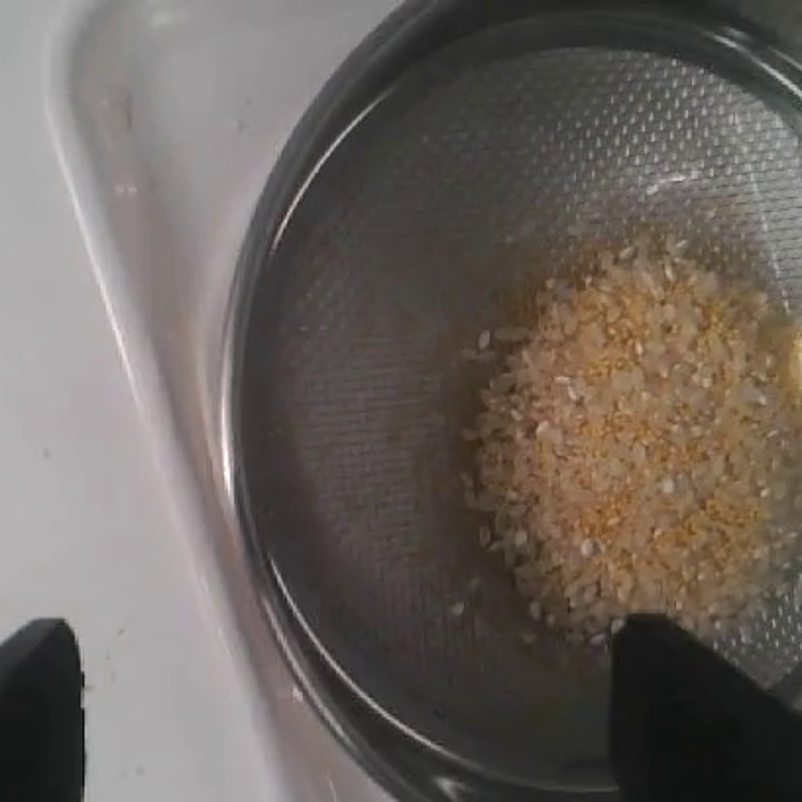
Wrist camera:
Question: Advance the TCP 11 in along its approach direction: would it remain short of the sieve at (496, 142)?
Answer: No.

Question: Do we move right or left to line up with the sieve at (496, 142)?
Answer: Right, judging by the image.

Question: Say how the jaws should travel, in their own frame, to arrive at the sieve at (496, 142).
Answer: You'd move 1.6 in to the right, 2.1 in up and 6.2 in forward.

